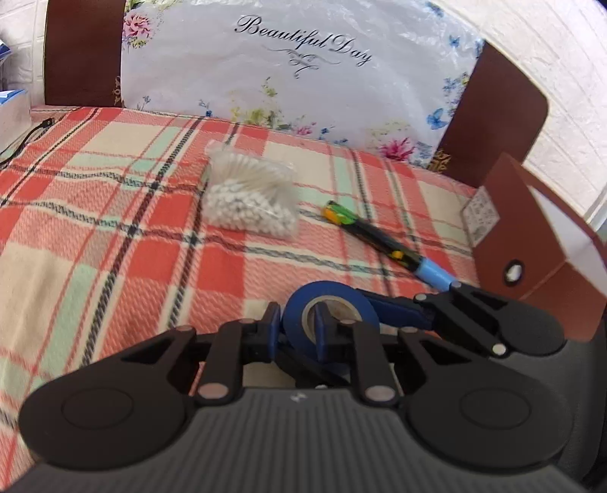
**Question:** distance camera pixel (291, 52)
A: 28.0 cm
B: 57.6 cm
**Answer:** A: 28.0 cm

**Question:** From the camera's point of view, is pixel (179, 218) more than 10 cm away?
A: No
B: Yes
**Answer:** B: Yes

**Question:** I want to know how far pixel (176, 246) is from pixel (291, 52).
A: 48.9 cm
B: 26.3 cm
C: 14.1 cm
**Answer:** B: 26.3 cm

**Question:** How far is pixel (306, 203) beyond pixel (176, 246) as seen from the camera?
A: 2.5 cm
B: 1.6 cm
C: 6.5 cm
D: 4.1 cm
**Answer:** C: 6.5 cm

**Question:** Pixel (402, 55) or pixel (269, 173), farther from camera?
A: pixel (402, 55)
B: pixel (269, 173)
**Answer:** A: pixel (402, 55)

